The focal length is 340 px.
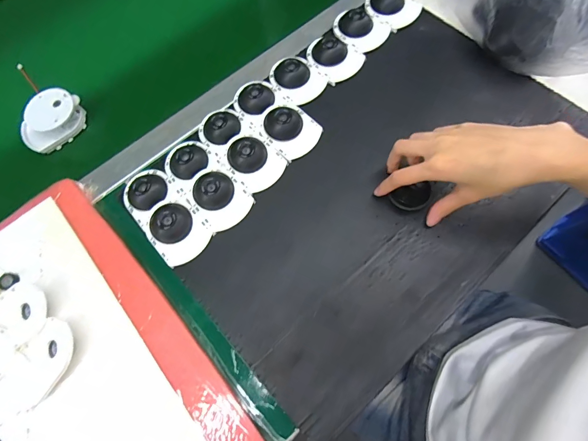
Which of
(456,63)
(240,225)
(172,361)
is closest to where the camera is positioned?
(172,361)

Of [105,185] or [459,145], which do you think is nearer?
[459,145]

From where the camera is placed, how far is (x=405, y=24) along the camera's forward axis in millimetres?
466

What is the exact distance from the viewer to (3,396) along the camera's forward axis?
32.9cm

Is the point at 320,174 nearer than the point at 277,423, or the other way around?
the point at 277,423

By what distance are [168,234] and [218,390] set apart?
170 mm

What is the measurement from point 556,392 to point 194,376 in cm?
30.5

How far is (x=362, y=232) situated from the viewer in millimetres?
376

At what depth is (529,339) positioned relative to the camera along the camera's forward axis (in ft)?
1.22

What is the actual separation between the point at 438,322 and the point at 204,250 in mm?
264

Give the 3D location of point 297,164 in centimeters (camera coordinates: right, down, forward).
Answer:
(0.4, -6.8, 40.9)

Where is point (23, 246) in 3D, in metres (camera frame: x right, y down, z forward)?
(-0.309, 0.029, 0.385)

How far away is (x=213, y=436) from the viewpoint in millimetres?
320

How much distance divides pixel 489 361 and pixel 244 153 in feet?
1.20

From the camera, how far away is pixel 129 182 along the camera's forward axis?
0.41 meters

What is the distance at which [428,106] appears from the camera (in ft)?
1.42

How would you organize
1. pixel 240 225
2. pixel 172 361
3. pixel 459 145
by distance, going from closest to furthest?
pixel 459 145 → pixel 172 361 → pixel 240 225

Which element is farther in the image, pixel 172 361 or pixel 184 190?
pixel 184 190

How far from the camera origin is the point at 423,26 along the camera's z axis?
46.7 centimetres

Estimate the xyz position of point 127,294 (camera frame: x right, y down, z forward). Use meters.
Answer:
(-0.183, 0.081, 0.370)

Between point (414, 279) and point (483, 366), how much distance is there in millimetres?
135

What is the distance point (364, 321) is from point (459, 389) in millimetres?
147

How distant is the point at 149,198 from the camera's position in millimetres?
394
